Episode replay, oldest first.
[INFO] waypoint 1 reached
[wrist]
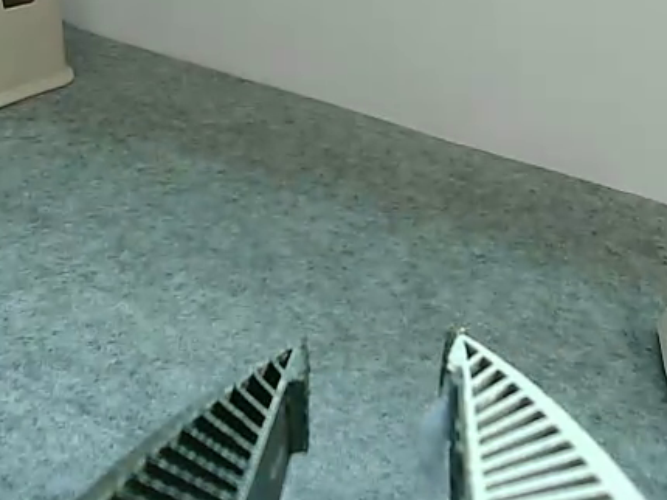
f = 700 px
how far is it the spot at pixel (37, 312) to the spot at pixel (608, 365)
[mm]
It's about 252 mm.
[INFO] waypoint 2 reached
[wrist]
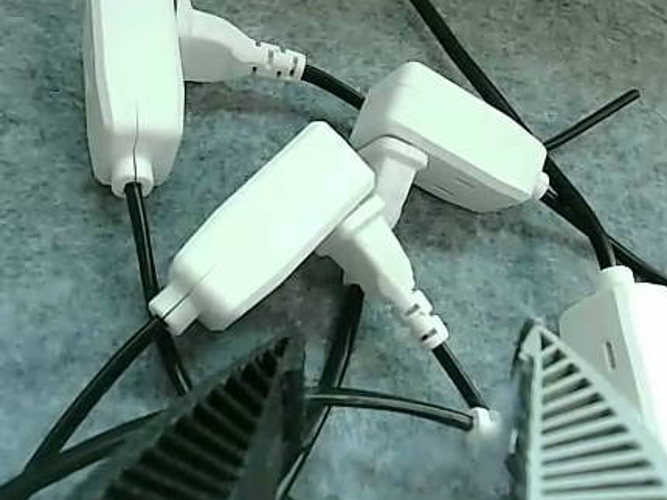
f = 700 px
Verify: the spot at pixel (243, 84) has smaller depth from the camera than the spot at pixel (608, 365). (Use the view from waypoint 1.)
Nope
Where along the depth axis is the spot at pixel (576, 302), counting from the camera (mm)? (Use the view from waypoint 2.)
About 222 mm from the camera.
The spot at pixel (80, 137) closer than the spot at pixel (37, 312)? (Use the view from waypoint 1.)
Nope
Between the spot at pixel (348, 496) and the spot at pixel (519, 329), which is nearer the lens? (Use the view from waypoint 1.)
Pretty sure it's the spot at pixel (348, 496).
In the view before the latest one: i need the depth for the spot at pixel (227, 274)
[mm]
Approximately 344 mm.
